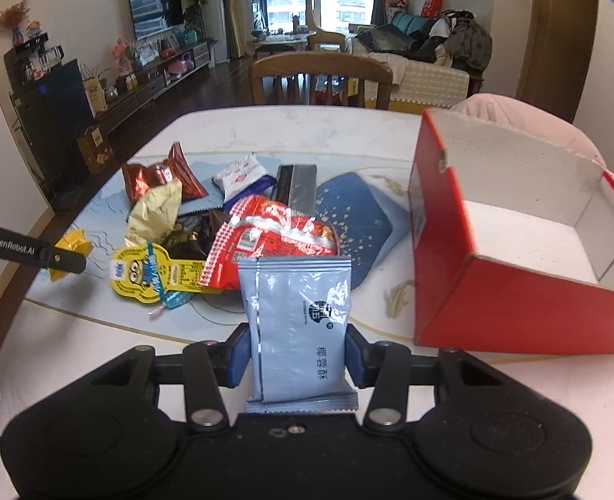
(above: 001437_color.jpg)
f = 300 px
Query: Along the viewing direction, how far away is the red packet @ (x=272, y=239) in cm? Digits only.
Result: 23.9
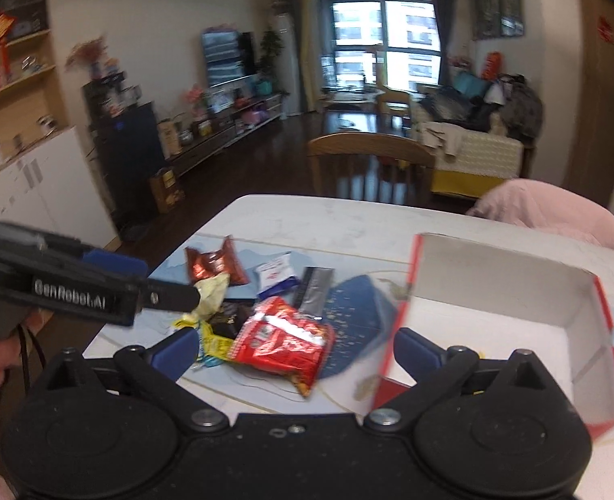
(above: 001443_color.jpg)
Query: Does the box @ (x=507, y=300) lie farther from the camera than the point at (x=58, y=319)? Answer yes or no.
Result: No
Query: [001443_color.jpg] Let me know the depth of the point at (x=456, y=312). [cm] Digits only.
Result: 38.1
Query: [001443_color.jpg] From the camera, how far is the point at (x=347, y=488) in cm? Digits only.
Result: 3.8
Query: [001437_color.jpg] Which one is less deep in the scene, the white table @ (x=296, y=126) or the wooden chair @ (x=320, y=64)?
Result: white table
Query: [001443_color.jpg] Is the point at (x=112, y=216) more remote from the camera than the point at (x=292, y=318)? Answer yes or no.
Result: Yes
